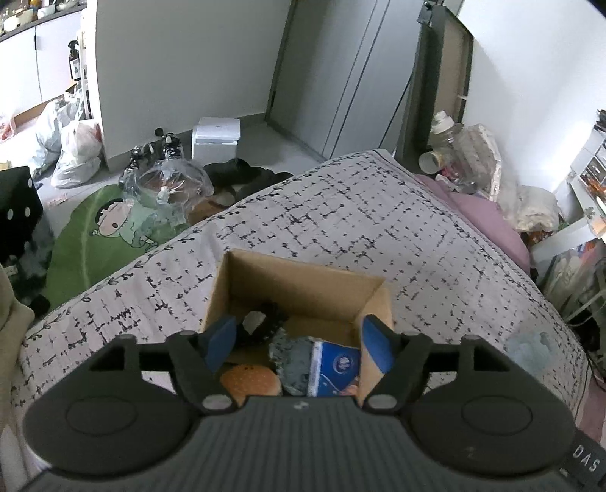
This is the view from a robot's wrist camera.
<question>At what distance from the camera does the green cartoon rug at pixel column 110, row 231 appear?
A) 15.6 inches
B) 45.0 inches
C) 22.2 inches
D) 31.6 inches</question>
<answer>D</answer>
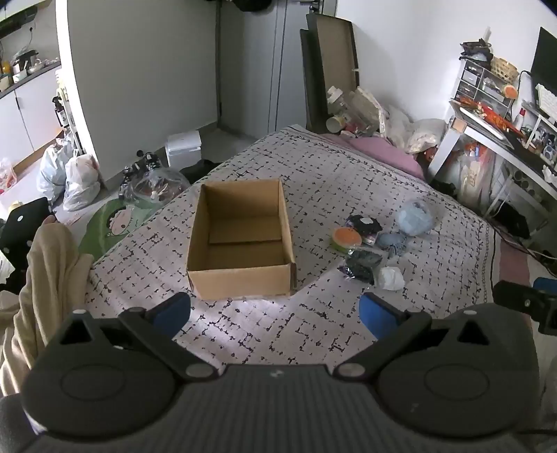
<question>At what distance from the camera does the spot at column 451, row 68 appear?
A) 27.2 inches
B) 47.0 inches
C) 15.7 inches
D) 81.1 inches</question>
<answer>A</answer>
